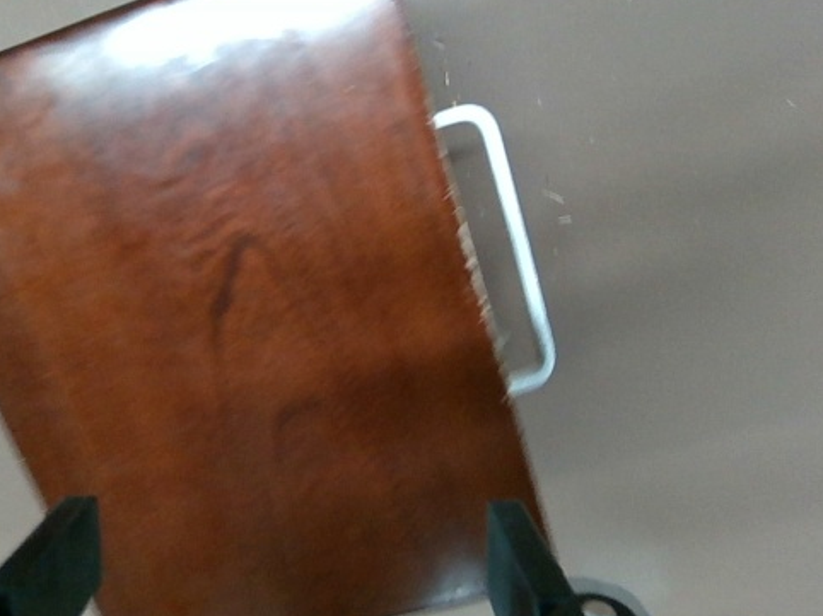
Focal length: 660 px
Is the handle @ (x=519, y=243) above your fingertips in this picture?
Yes.

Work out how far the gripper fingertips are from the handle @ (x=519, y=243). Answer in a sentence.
From the end effector fingertips to the handle @ (x=519, y=243) it is 39.9 cm.

